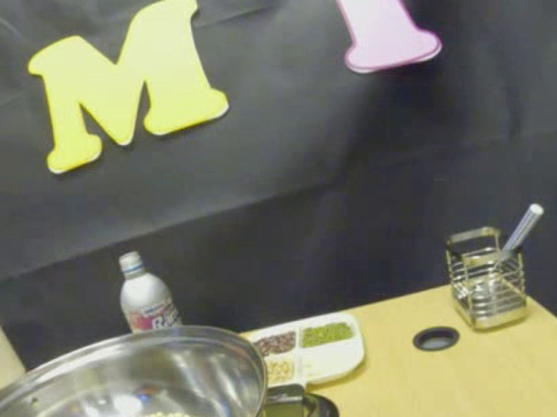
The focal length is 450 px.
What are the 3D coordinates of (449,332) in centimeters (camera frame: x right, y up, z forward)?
(19.6, -15.5, 45.1)

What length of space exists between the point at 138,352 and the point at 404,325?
1.074 feet

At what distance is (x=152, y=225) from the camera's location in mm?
755

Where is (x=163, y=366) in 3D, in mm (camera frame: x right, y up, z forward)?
(-93, -139, 316)

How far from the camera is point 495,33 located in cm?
64.1

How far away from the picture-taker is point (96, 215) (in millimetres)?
763

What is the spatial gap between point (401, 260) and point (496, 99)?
36.2 centimetres

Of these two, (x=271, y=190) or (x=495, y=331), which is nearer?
(x=495, y=331)

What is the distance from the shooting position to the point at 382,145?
69.8 cm

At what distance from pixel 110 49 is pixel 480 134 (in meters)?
0.690

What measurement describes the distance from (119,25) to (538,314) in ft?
2.875

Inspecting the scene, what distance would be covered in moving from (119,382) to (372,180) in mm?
528

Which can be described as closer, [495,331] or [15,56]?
[495,331]

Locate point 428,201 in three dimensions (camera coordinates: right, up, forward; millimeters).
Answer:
(249, 20, 696)

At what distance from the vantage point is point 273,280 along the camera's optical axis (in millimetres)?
742

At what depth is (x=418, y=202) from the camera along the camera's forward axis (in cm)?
69.9

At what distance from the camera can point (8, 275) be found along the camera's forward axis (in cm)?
77.2

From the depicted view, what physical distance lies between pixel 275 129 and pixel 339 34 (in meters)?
0.222

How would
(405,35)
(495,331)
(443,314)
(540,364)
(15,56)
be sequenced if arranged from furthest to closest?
(15,56)
(405,35)
(443,314)
(495,331)
(540,364)

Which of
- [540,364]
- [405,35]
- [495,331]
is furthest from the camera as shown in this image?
[405,35]

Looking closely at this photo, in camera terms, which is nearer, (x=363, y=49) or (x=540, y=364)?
(x=540, y=364)

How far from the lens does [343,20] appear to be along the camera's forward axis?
2.261 feet

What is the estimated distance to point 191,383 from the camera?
11.81 inches
